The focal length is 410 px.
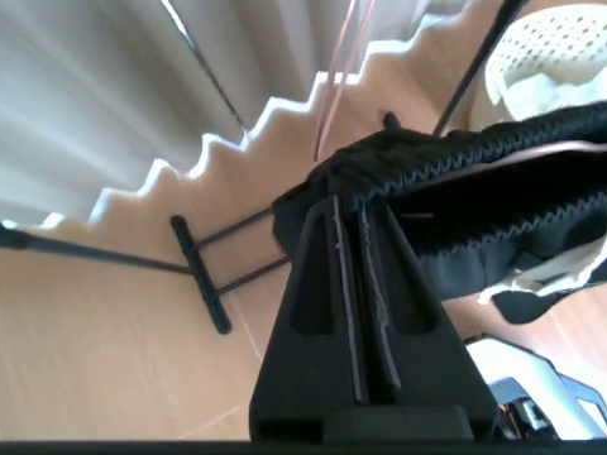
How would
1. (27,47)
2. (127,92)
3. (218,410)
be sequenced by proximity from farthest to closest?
(218,410) > (127,92) > (27,47)

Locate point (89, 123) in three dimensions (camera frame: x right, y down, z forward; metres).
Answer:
(-0.553, -0.269, 1.078)

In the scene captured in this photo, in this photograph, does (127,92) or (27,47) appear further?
(127,92)

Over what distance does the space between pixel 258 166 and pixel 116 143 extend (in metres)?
0.435

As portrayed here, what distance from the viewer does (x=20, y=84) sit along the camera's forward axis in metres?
0.881

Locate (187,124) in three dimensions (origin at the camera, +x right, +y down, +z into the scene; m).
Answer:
(-0.356, -0.315, 1.279)

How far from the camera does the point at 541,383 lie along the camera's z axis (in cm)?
94.4

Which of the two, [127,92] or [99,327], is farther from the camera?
[99,327]

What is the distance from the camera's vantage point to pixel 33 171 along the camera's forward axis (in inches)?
46.34

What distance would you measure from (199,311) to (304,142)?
65.4 cm

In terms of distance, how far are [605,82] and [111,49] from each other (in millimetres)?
1153

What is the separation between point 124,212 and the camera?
142.2cm

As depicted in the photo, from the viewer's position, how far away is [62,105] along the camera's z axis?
3.237 feet

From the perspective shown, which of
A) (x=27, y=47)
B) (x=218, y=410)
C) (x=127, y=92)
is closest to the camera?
(x=27, y=47)

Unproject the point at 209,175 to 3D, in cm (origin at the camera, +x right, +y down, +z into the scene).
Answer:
(-32.1, -17.7, 141.7)

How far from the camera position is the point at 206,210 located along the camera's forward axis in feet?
4.571

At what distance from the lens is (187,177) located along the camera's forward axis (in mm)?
1426

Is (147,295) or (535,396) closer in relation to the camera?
(535,396)

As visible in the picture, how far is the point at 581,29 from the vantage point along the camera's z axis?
1102 mm

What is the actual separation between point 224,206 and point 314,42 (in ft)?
1.944

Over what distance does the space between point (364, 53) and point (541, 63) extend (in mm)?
554

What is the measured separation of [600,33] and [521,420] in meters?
1.031

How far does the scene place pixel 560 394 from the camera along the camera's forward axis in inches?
36.86
